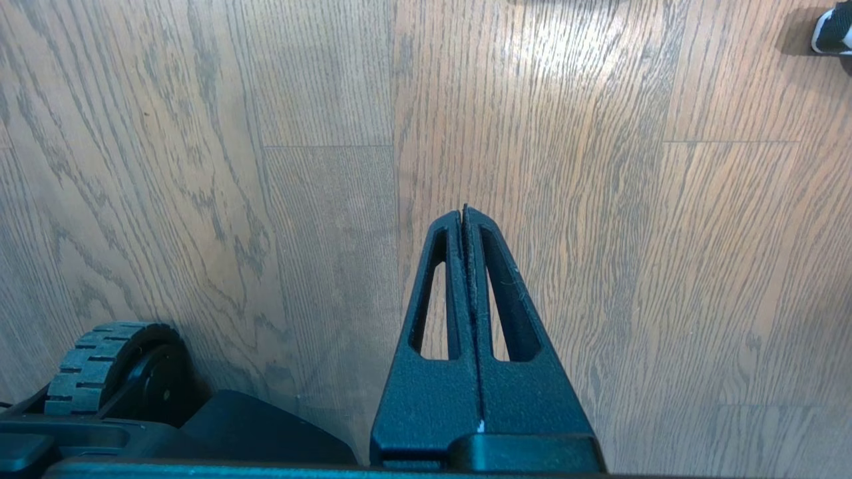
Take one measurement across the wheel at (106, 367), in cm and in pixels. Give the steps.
Real size ≈ 6.1 cm
Edge pixels: (81, 336), (121, 385)
Size in the image = √((121 − 81)² + (385 − 336)²) = 63 px
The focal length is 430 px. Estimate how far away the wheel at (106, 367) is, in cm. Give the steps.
Distance = focal length × real size / size in the image = 430 × 6.1 / 63 = 41.6 cm
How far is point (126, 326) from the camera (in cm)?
42.7
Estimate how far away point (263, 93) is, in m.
0.392
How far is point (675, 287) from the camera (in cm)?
45.0
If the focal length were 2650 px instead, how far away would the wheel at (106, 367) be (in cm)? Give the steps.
Distance = focal length × real size / size in the image = 2650 × 6.1 / 63 = 256.6 cm
